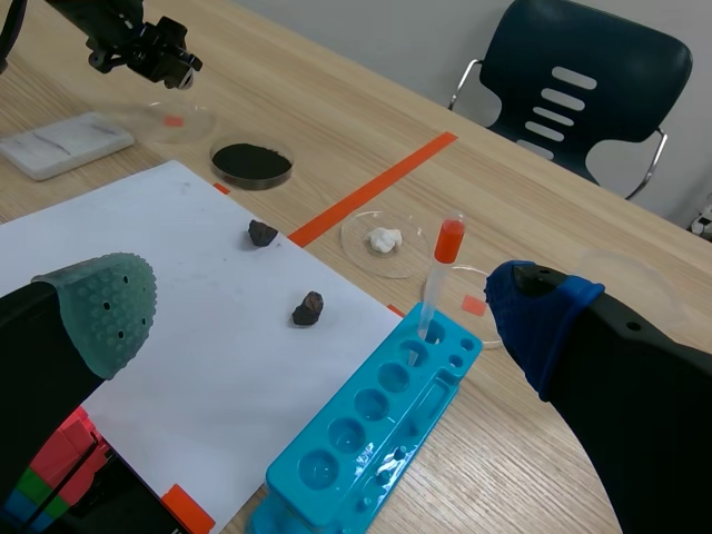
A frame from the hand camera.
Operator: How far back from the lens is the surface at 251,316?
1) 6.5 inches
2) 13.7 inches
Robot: 2) 13.7 inches
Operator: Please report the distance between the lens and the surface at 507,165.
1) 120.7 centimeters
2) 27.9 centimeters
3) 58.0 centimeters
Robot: 3) 58.0 centimeters
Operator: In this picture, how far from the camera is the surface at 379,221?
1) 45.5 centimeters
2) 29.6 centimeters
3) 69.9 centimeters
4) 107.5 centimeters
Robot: 1) 45.5 centimeters
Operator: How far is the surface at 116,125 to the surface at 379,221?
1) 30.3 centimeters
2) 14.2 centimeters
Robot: 1) 30.3 centimeters
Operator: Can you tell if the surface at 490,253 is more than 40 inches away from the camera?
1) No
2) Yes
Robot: 1) No
